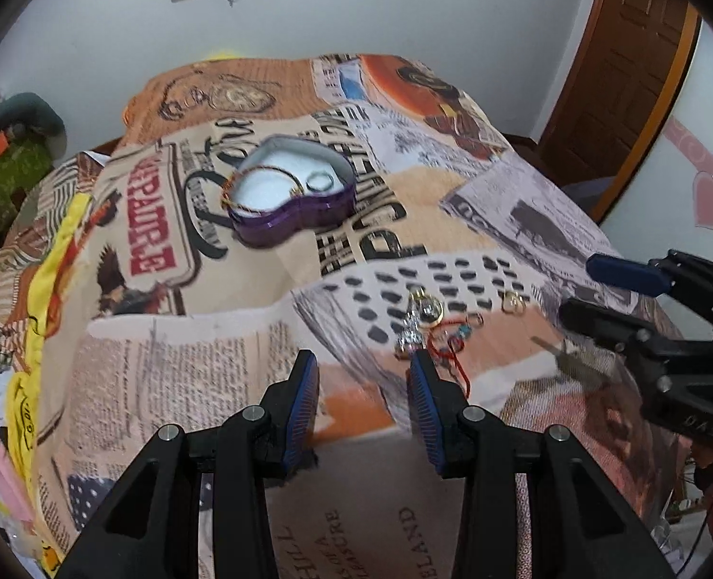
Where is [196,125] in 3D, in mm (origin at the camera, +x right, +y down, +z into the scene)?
(-241, -242, 340)

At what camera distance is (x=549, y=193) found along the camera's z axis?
1.045ft

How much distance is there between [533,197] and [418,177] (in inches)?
6.80

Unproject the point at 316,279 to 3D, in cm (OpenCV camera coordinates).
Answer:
(-2.5, -0.6, 18.1)

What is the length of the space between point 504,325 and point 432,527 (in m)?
0.12

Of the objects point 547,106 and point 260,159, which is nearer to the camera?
point 260,159

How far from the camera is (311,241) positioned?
0.722 feet

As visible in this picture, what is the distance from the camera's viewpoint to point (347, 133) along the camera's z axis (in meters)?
0.32

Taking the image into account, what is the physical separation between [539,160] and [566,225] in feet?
6.42

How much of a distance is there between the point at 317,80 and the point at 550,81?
74.22 inches

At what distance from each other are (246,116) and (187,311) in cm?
37.3

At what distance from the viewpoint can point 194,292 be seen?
18.3 cm

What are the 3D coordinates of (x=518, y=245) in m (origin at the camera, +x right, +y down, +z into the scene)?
(0.134, -0.036, 0.216)

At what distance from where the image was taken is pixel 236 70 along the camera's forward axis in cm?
48.6

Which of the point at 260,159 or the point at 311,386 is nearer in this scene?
the point at 311,386

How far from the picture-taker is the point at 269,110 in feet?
1.39

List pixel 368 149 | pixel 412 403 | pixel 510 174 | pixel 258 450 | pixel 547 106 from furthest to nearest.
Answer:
1. pixel 547 106
2. pixel 510 174
3. pixel 368 149
4. pixel 412 403
5. pixel 258 450

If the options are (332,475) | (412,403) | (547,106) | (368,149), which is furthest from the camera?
(547,106)

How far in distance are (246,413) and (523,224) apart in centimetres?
29.2

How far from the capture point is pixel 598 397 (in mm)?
108

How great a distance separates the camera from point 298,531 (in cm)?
8.2

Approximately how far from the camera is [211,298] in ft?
0.60

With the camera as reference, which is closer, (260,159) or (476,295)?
(476,295)
